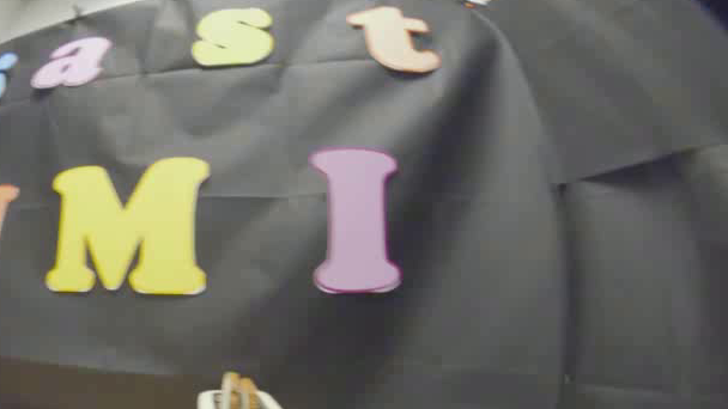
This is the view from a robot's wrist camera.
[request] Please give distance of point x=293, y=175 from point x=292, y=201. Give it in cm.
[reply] 6.5
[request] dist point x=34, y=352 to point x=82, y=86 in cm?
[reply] 74.3
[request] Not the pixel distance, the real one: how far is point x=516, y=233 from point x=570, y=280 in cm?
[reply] 15.7
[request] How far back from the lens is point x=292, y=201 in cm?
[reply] 76.7
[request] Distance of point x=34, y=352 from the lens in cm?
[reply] 54.0
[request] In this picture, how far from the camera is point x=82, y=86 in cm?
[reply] 77.7
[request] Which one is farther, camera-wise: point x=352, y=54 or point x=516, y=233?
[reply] point x=352, y=54
